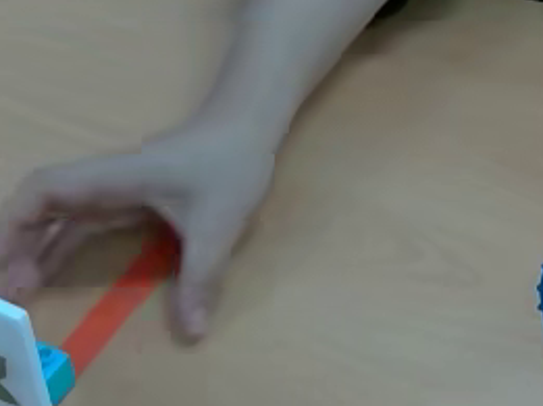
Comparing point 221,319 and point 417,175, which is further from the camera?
point 417,175

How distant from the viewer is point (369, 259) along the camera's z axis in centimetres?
44.5

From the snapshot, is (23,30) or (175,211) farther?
(23,30)

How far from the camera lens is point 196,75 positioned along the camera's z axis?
1.883ft

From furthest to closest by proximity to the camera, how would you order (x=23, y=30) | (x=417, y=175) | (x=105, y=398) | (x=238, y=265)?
(x=23, y=30)
(x=417, y=175)
(x=238, y=265)
(x=105, y=398)

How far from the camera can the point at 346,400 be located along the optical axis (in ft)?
1.25

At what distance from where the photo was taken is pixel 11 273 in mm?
432

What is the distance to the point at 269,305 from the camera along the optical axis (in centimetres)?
42.4

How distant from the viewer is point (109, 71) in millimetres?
583

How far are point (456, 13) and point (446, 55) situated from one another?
0.06m

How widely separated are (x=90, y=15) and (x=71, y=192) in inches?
10.75

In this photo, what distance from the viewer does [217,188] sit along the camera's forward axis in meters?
0.41

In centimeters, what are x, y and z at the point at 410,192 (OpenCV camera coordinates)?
(8.2, -0.6, 48.1)

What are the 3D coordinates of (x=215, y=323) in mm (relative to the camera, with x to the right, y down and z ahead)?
(-29, 62, 417)

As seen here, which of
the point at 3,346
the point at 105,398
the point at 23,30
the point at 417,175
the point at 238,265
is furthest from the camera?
the point at 23,30

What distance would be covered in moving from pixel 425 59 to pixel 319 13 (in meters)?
0.12

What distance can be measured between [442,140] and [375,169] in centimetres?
5.1

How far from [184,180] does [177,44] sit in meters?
0.22

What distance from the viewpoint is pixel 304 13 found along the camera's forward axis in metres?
0.48

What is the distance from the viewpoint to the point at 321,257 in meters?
0.45

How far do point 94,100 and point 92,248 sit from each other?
0.14 metres

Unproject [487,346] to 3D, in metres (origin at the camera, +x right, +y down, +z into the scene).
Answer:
(0.107, 0.071, 0.399)

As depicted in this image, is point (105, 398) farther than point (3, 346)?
Yes
